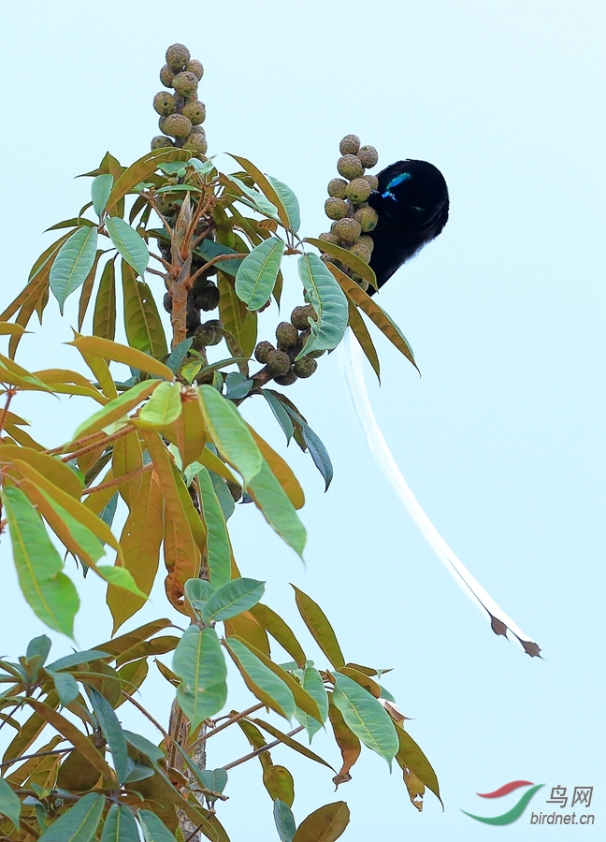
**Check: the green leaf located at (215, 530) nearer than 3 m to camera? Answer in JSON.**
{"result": true}

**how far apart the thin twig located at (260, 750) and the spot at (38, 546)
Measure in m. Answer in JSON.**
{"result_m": 0.50}

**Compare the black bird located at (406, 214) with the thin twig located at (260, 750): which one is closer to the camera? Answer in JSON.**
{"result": "thin twig"}

